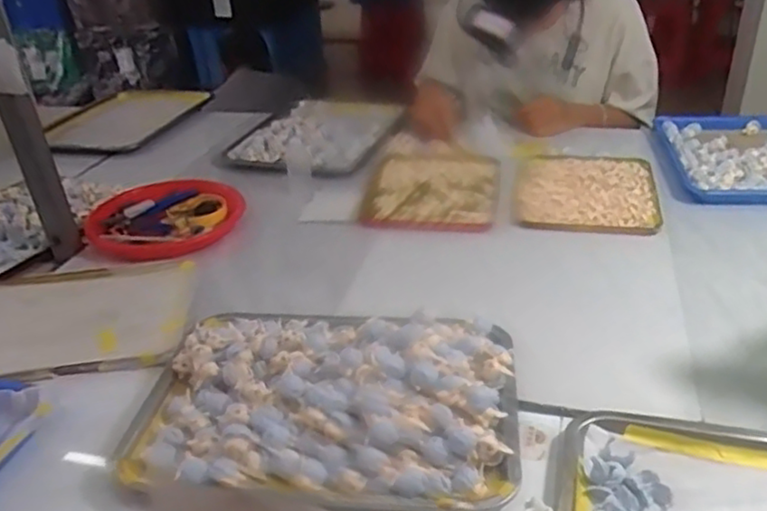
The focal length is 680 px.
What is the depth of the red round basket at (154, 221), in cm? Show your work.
Endpoints: (84, 234), (245, 205)
Real size ≈ 24.0 cm
Apparent size = √((245 - 84)² + (234 - 205)²) = 164 px
Distance from the camera = focal length · real size / apparent size = 680 · 24.0 / 164 = 99.5 cm
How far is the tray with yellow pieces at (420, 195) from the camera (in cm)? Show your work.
Endpoints: (365, 188), (499, 194)
Real size ≈ 21.8 cm
Apparent size = √((499 - 365)² + (194 - 188)²) = 134 px
Distance from the camera = focal length · real size / apparent size = 680 · 21.8 / 134 = 110.6 cm
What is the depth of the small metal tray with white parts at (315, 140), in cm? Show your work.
Endpoints: (223, 160), (403, 108)
Real size ≈ 35.9 cm
Apparent size = √((403 - 223)² + (160 - 108)²) = 187 px
Distance from the camera = focal length · real size / apparent size = 680 · 35.9 / 187 = 130.5 cm
